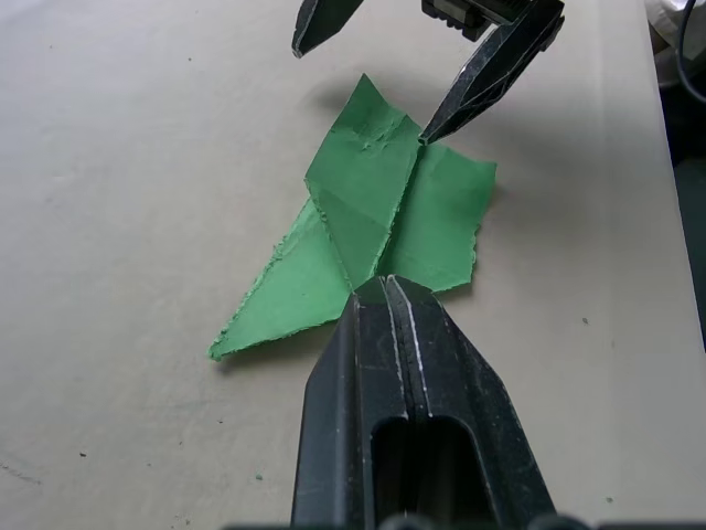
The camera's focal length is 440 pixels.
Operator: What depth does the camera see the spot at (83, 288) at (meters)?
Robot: Estimated at 0.13 meters.
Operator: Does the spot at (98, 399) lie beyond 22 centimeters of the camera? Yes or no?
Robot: No.
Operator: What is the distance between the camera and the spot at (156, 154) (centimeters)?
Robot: Its depth is about 16 centimeters.
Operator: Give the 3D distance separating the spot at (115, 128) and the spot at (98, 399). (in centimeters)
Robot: The distance is about 10 centimeters.
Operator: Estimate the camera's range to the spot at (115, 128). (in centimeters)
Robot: Close to 16 centimeters.
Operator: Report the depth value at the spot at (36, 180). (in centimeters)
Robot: Close to 14 centimeters.
